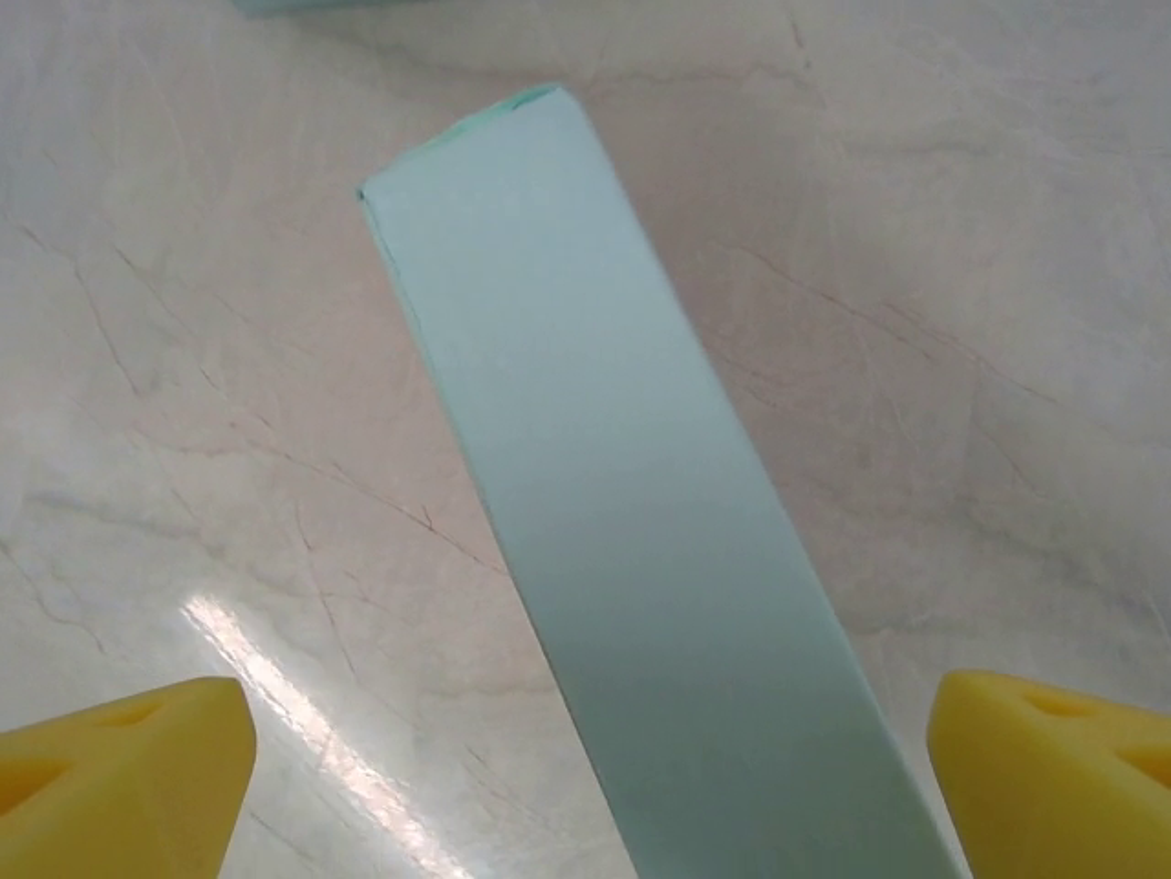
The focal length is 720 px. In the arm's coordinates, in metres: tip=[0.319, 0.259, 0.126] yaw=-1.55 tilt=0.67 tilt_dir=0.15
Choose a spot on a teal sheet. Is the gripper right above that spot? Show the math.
Teal sheet: at (741, 751)
Where the gripper would land: (597, 698)
Error right in the picture: about 0.021 m
Error up in the picture: about -0.007 m
Picture right, in the arm's axes = (cos(yaw), sin(yaw)) = (cos(-1.55), sin(-1.55)) = (0.021, -1.000)
Picture up, in the arm's axes = (-sin(yaw), cos(yaw)) = (1.000, 0.021)
Move = error right * picture right + error up * picture up = 0.021 * (0.021, -1.000) + (-0.007) * (1.000, 0.021) = (-0.007, -0.021) m
Target = tip + move = (0.319, 0.259) + (-0.007, -0.021) = (0.312, 0.238) m
Distance to move = sqrt((-0.007)^2 + (-0.021)^2) = 0.022 m
Lined up (within 0.02 m)? 0.022 >= 0.02, so no
